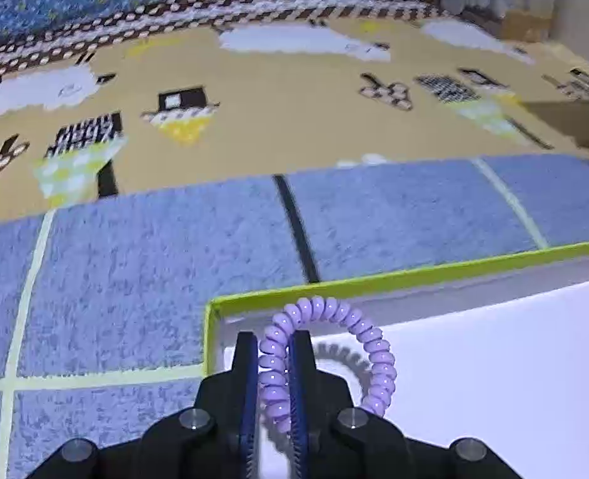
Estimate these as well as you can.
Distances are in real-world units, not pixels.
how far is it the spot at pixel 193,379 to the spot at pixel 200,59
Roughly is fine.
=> around 24 in
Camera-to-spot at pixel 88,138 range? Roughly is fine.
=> around 16 in
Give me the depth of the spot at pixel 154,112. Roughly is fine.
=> around 18 in
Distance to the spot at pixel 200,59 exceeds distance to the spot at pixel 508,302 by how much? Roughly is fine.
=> around 18 in
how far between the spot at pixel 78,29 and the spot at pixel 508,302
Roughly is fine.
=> around 45 in
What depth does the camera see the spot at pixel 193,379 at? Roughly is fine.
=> around 6 in
